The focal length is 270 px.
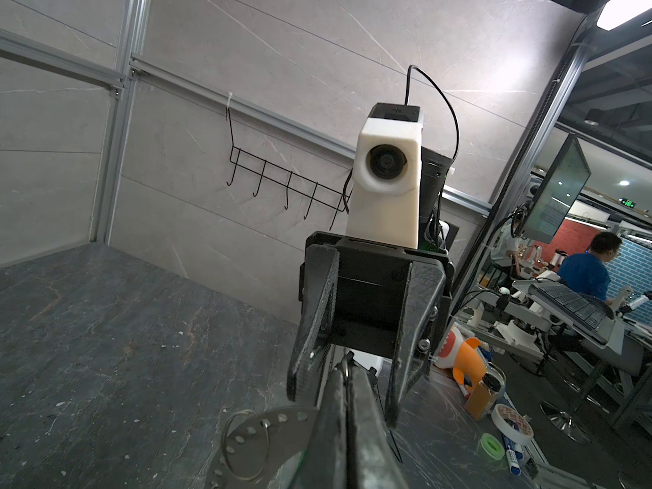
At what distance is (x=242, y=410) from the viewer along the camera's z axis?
52.4 cm

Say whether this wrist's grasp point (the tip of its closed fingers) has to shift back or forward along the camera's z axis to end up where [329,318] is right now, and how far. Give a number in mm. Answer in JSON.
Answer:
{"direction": "forward", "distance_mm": 78}

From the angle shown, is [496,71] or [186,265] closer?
[496,71]

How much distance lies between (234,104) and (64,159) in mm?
413

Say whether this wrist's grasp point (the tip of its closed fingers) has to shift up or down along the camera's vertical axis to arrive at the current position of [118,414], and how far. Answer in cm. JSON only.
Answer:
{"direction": "down", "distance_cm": 19.4}

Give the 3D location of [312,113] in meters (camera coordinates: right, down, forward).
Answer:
(-0.033, -0.321, 0.707)

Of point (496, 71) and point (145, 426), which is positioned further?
point (496, 71)

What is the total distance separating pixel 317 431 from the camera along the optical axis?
0.068m

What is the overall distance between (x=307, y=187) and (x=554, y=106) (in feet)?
2.045

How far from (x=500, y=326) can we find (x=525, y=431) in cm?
66.6

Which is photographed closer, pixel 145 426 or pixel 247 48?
pixel 145 426

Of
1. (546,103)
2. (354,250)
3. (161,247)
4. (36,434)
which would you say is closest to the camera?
(354,250)

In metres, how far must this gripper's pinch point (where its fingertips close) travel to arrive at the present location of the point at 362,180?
0.102

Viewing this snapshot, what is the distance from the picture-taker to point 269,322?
0.769 metres

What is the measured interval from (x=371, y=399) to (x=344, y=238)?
0.405 ft

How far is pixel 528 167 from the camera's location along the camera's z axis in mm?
623

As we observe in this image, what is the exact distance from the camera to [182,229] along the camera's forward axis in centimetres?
85.2

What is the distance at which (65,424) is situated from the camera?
425 millimetres

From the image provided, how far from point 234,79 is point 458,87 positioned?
1.868 feet

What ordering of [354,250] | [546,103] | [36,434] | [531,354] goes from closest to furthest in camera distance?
[354,250] < [36,434] < [546,103] < [531,354]

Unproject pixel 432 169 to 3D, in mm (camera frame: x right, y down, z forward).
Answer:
(90, -59, 222)

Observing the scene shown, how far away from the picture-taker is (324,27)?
653 millimetres

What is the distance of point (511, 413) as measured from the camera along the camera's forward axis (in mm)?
692

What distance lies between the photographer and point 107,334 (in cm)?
57.4

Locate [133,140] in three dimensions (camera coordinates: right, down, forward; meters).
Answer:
(-0.532, -0.273, 0.801)

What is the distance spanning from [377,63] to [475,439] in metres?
0.873

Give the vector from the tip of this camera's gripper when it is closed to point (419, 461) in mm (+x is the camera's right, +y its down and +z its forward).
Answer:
(177, 348, 441)
